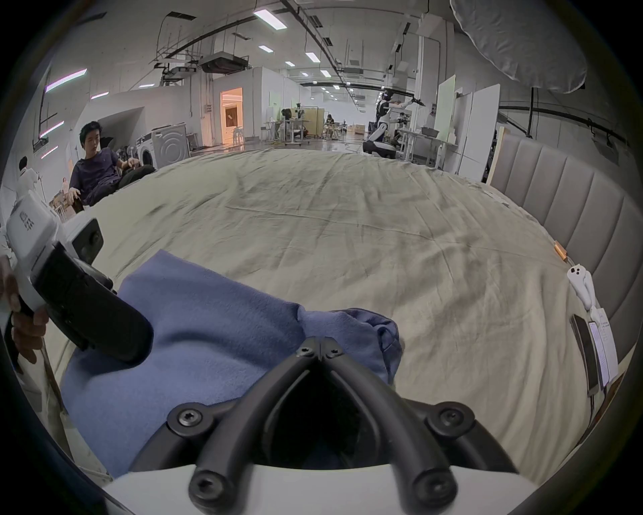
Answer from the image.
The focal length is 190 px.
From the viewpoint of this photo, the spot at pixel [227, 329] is 117 millimetres away.
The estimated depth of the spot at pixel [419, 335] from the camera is 137 millimetres.
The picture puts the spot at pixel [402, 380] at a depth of 109 millimetres.
